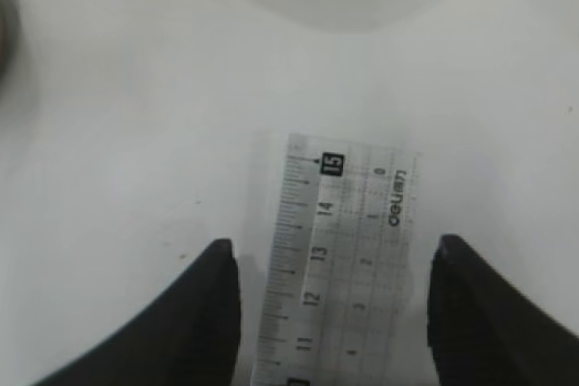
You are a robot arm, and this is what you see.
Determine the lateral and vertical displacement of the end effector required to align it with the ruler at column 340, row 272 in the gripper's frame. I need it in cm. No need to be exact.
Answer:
That's 0 cm right and 1 cm down.
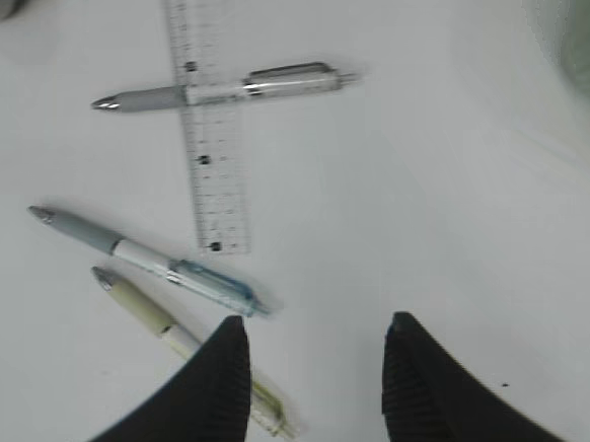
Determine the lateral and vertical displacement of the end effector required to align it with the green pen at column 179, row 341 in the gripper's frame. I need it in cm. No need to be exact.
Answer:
That's 7 cm left and 10 cm down.
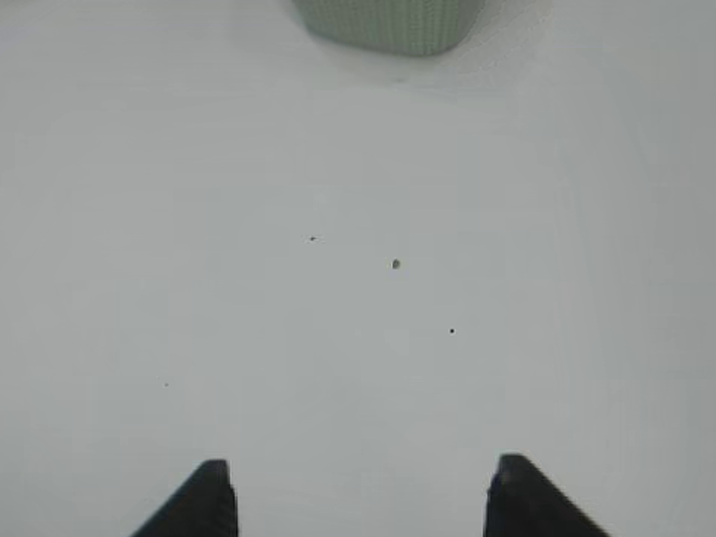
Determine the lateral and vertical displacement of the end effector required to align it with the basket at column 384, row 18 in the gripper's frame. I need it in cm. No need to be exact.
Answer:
That's 3 cm right and 5 cm up.
